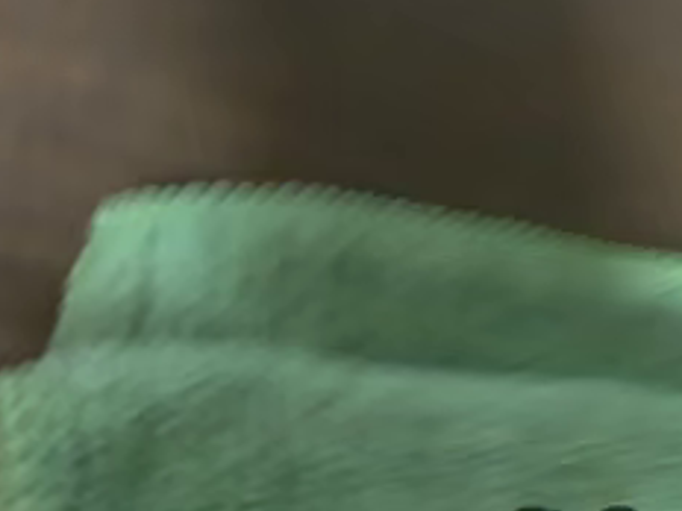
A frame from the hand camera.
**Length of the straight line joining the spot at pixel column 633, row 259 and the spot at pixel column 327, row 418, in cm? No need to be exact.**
6

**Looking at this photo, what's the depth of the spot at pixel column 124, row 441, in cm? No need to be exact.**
12

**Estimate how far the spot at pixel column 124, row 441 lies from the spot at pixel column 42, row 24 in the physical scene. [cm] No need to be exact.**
6

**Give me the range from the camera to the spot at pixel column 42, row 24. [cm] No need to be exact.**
13

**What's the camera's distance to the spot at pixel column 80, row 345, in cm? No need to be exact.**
12

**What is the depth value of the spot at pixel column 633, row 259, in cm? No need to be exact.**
15

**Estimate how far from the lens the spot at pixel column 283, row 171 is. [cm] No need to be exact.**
14

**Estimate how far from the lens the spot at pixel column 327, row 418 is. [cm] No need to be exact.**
12

